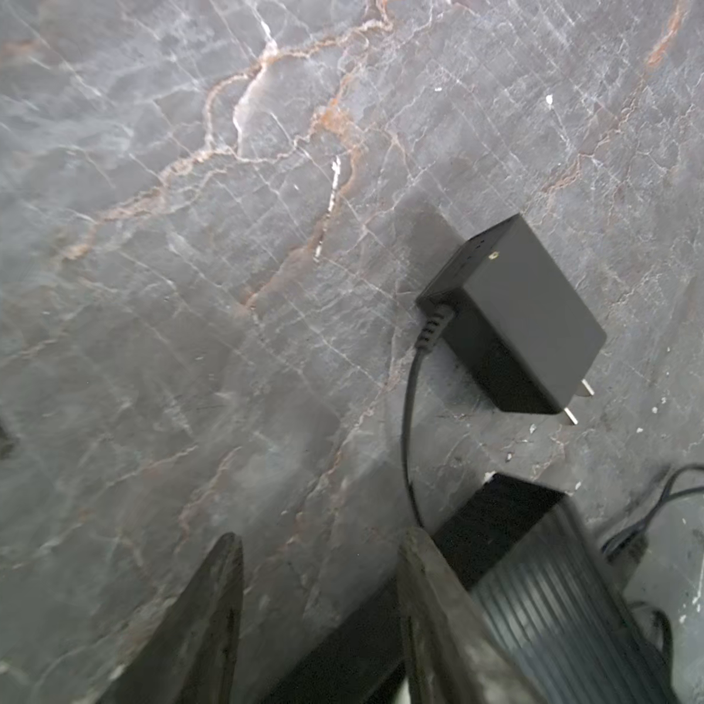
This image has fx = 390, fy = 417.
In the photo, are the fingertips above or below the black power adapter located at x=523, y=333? Below.
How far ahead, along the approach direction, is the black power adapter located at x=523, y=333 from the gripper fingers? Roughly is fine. 0.04 m.
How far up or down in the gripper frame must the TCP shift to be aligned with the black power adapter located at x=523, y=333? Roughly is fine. Up by 0.04 m.
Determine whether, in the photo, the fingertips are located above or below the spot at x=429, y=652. Above.
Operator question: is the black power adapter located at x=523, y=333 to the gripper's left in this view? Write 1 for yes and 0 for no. 0
